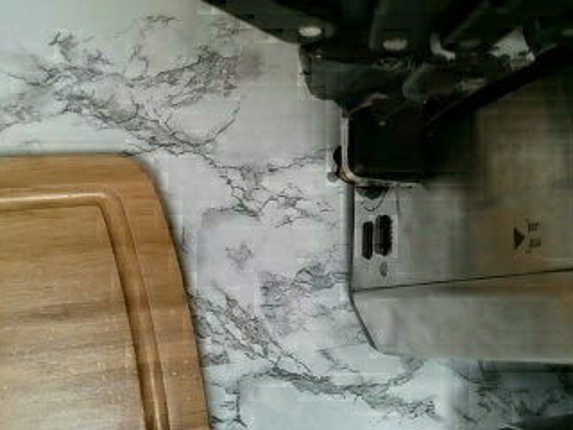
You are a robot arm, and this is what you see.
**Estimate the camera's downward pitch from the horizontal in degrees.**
73°

